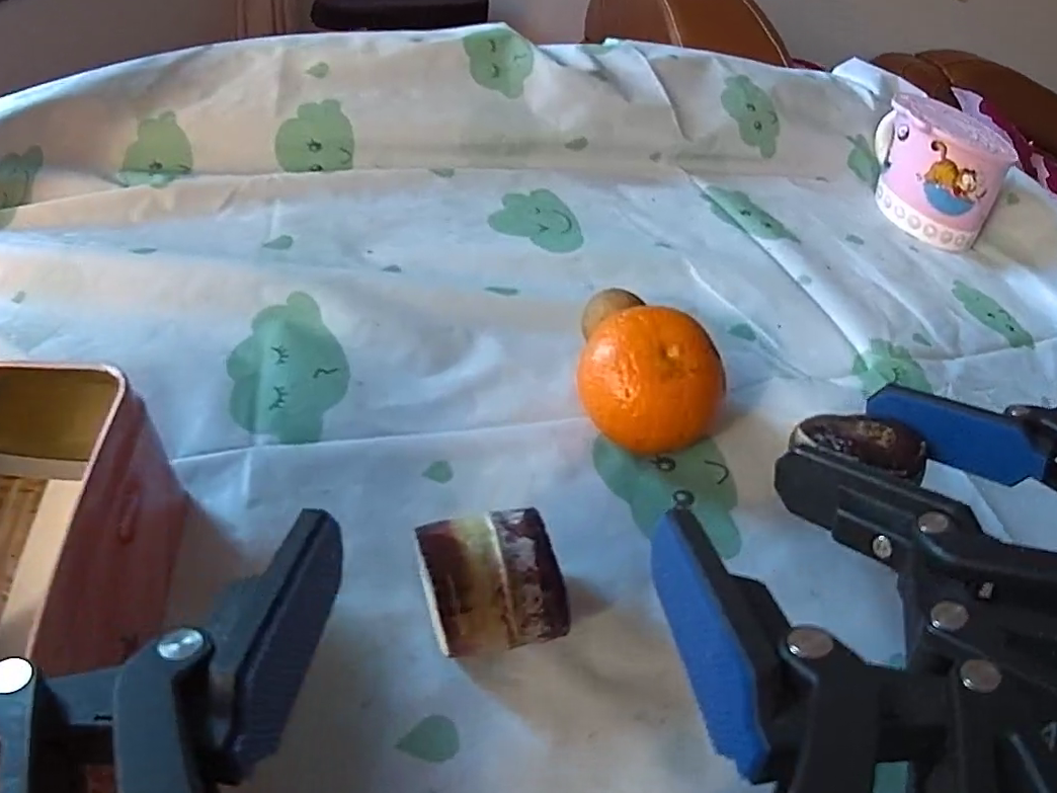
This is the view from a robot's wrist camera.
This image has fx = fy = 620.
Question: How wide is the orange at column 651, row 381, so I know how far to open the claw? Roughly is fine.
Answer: 2 in

